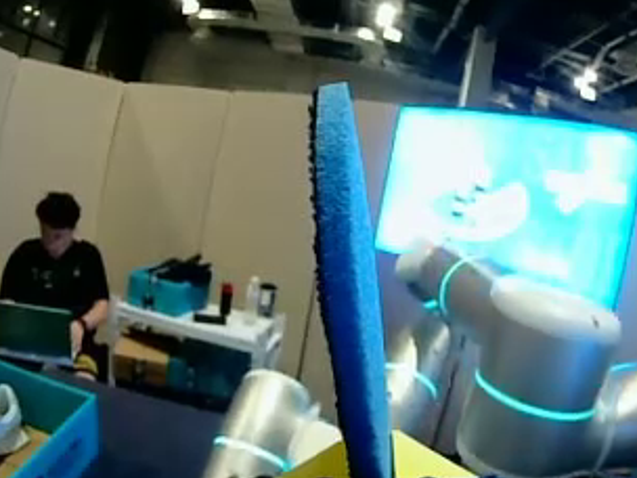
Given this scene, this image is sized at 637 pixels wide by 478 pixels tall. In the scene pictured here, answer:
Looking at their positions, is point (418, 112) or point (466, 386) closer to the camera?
point (418, 112)

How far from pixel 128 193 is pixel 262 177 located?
95.9 centimetres

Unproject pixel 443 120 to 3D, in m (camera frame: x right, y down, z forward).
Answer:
(0.507, -0.498, 1.747)

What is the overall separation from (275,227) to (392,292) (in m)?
0.750

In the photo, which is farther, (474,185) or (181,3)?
(181,3)

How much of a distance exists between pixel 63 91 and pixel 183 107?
81.2 centimetres

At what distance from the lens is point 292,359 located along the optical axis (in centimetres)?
240.4

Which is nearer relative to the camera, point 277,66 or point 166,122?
point 166,122

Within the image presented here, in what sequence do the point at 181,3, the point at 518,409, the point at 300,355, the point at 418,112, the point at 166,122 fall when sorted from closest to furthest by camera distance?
the point at 518,409
the point at 418,112
the point at 300,355
the point at 166,122
the point at 181,3

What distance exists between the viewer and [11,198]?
2.165 meters

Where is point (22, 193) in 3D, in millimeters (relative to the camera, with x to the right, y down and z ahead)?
(-1800, -292, 2231)

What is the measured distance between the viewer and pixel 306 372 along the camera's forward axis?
238.1 cm

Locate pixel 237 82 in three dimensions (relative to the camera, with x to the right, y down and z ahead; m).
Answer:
(-1.245, -2.318, 6.272)

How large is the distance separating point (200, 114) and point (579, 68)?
5.077 meters

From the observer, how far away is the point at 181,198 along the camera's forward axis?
263.0 centimetres

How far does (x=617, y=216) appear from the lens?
4.167 ft

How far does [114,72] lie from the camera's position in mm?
5683

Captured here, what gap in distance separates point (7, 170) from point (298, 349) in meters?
2.020

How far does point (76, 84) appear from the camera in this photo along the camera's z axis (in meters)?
2.408

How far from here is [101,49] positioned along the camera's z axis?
17.587 ft

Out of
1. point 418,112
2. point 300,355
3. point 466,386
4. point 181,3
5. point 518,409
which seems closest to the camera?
point 518,409

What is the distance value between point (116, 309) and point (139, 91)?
1506mm

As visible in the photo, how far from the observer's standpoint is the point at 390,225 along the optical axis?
1.933m
